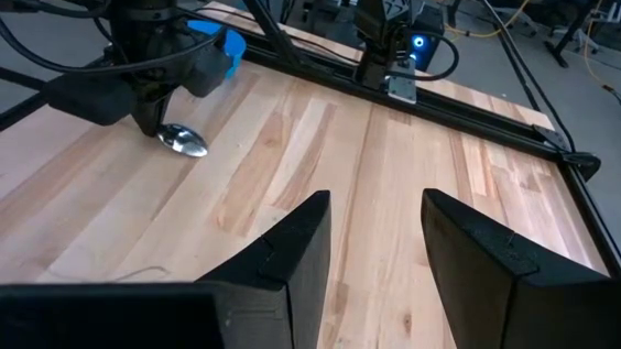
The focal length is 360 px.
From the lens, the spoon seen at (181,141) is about 16.4 inches away.
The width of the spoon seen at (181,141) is 1.3 inches.
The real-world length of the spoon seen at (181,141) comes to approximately 2.3 inches.
